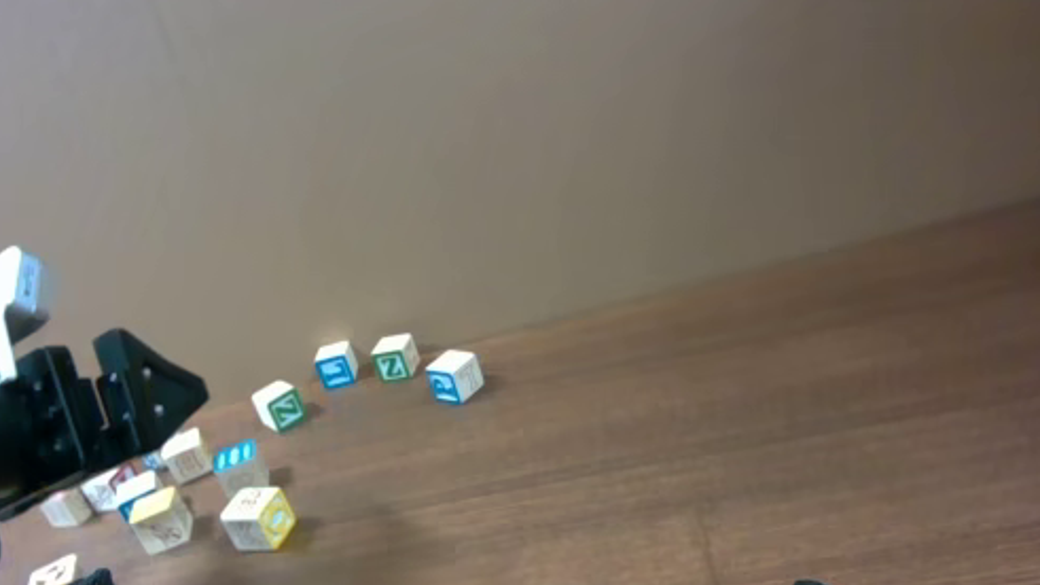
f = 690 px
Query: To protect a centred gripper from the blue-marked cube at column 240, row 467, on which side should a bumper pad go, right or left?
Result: left
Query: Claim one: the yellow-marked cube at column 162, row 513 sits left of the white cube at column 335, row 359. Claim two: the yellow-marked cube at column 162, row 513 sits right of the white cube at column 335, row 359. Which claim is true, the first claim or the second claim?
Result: the first claim
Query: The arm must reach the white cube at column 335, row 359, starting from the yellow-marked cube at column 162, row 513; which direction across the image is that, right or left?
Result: right
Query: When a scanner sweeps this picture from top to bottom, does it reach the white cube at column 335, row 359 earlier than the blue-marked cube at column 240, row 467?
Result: yes
